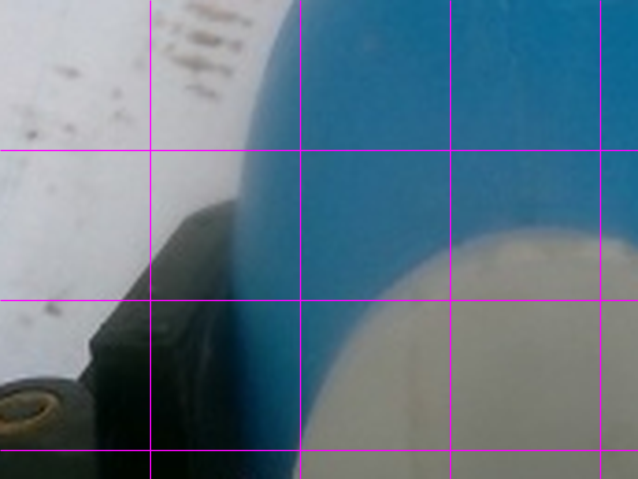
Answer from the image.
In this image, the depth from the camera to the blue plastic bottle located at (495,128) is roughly 70 mm.
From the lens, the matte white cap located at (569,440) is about 54 mm away.
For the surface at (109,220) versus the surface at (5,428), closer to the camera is the surface at (5,428).
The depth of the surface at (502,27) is 75 mm.
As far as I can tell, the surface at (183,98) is 351 mm from the camera.
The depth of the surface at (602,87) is 71 mm.
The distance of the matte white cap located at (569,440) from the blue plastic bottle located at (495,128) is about 29 mm.
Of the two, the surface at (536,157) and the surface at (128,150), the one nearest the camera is the surface at (536,157).
